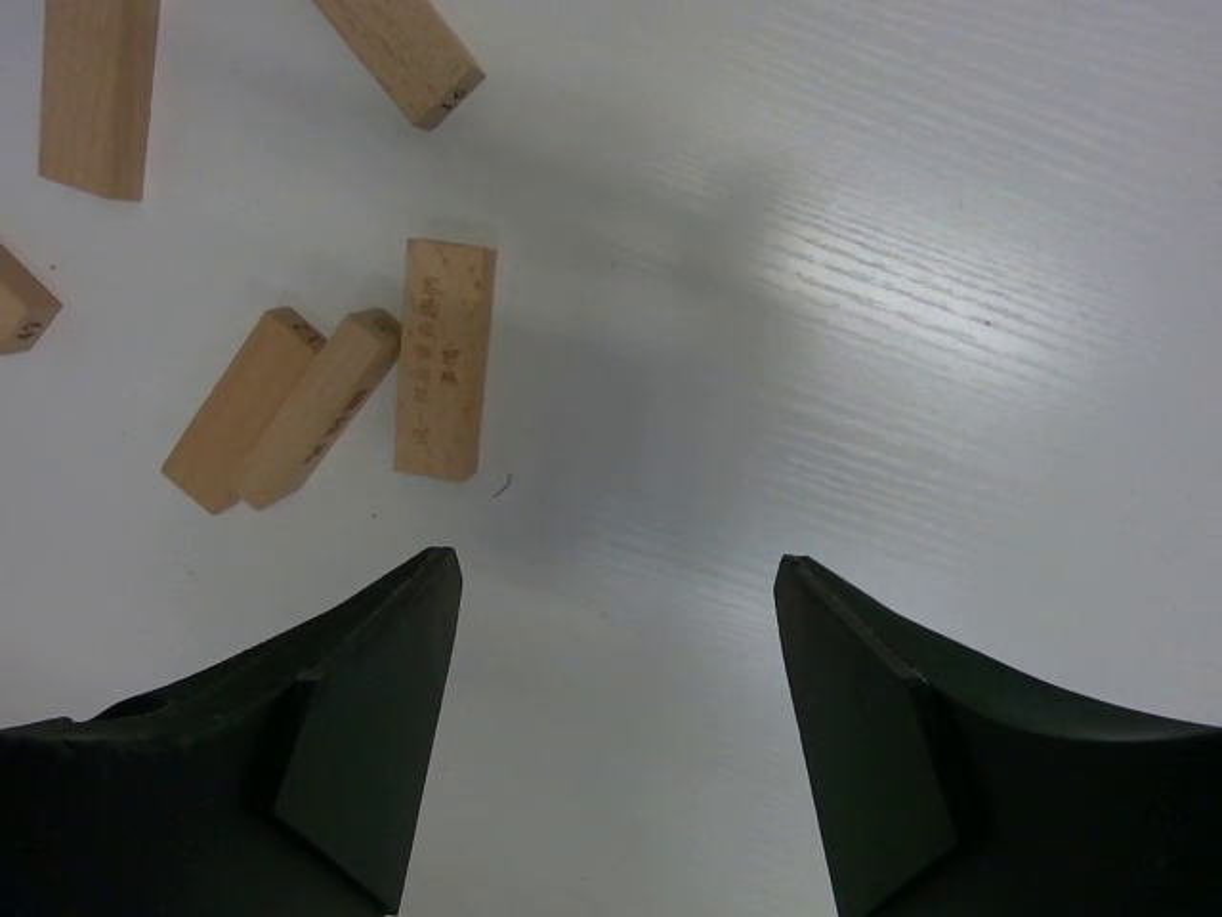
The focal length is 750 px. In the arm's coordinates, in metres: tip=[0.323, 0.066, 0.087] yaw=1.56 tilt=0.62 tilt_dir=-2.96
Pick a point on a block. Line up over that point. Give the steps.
Block: at (205, 463)
Spot straight below the gripper: (657, 457)
Offset right in the image: about -0.154 m
Offset up in the image: about -0.003 m
Image right, in the arm's axes = (cos(yaw), sin(yaw)) = (cos(1.56), sin(1.56)) = (0.011, 1.000)
Image up, in the arm's axes = (-sin(yaw), cos(yaw)) = (-1.000, 0.011)
Move = offset right * image right + offset up * image up = -0.154 * (0.011, 1.000) + (-0.003) * (-1.000, 0.011) = (0.001, -0.154) m
Goal = tip + move = (0.323, 0.066) + (0.001, -0.154) = (0.324, -0.088) m
Length of the move = sqrt(0.001^2 + (-0.154)^2) = 0.154 m
Lined up before moving (within 0.02 m)? 0.154 >= 0.02, so no
